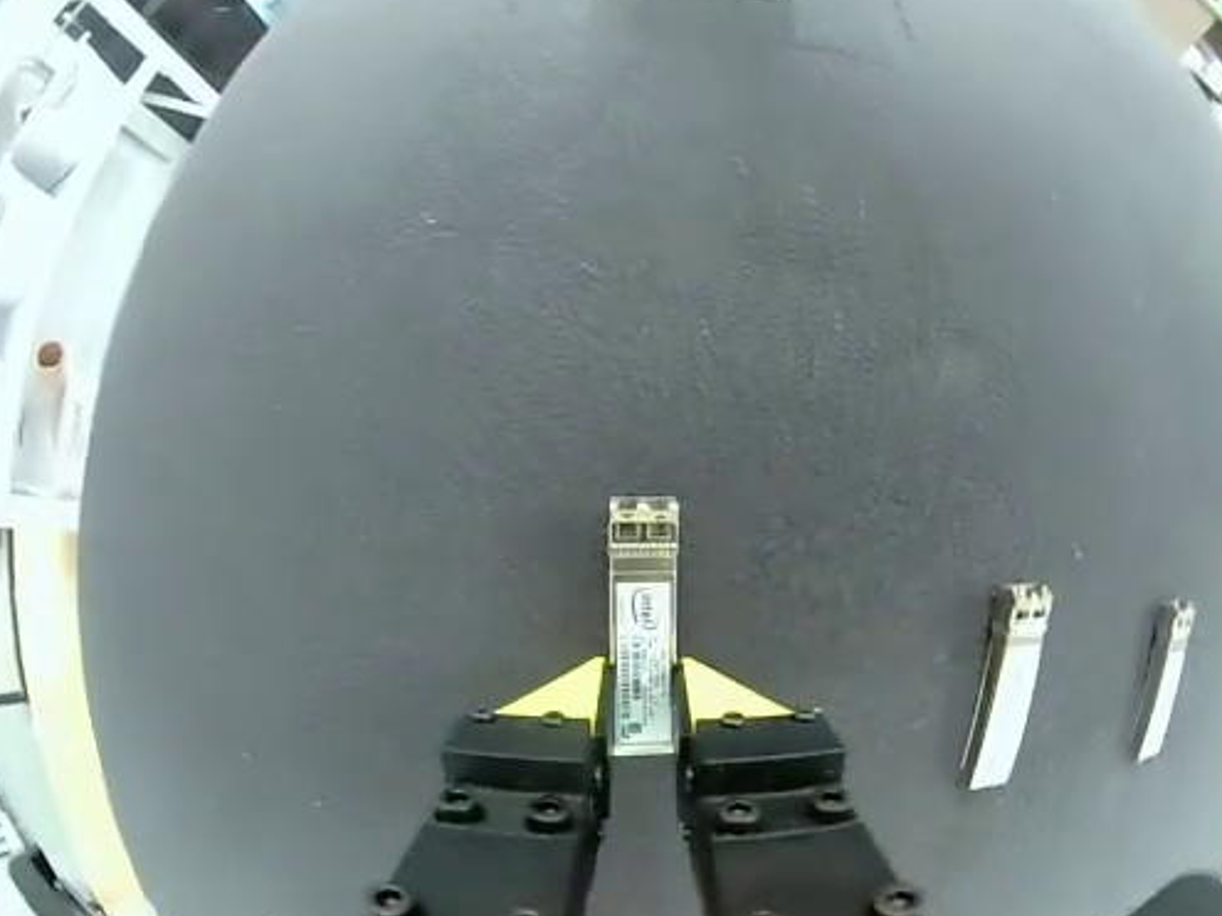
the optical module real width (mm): 14
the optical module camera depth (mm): 109
